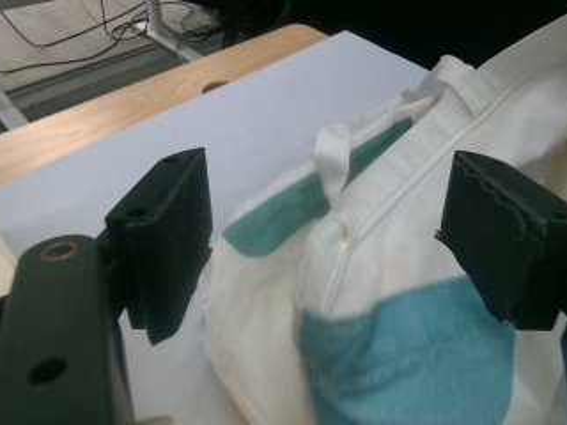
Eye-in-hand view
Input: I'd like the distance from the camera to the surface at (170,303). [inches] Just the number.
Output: 3.1
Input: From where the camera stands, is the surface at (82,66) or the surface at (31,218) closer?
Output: surface at (31,218)
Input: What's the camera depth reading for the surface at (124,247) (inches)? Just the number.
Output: 3.0
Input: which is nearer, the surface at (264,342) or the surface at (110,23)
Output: surface at (264,342)
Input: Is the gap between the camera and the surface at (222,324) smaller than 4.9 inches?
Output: No
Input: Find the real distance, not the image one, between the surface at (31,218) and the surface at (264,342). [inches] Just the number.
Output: 8.9
